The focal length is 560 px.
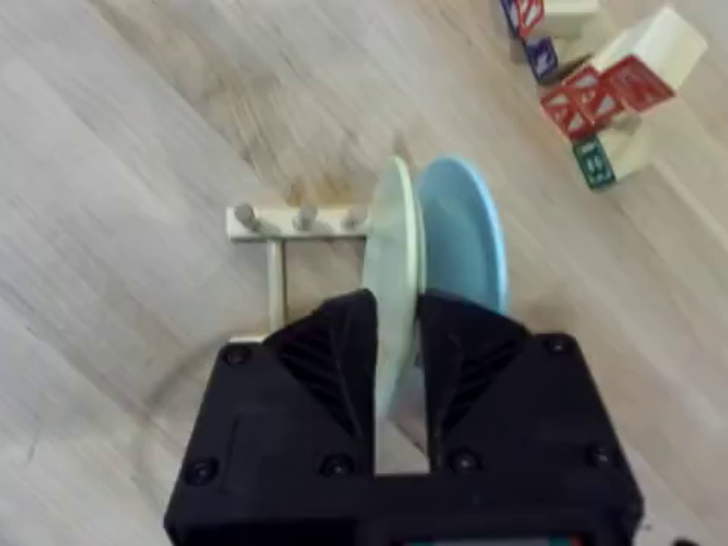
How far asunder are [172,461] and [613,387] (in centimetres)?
25.9

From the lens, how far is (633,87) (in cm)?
26.0

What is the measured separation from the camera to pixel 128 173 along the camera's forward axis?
299 millimetres

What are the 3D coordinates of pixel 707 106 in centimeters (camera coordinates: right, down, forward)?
(22.3, -10.8, 34.6)

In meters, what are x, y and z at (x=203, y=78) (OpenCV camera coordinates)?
(-0.086, -0.106, 0.305)

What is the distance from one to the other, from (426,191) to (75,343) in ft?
0.645

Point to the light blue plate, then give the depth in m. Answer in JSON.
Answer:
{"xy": [463, 244], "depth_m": 0.234}

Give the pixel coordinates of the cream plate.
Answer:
[392,273]

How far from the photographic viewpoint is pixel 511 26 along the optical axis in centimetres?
32.7

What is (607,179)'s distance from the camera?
1.027ft

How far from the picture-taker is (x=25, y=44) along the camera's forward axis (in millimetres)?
293

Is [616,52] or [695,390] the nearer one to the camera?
[616,52]

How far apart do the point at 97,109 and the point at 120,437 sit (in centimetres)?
17.2

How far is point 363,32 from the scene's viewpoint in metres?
0.316

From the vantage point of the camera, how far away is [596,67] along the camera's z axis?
0.889 feet

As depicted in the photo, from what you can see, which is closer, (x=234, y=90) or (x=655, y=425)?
(x=234, y=90)

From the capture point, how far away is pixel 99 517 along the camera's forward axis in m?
0.295

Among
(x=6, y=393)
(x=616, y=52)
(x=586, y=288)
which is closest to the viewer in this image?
(x=616, y=52)

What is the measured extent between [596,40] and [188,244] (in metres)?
0.255
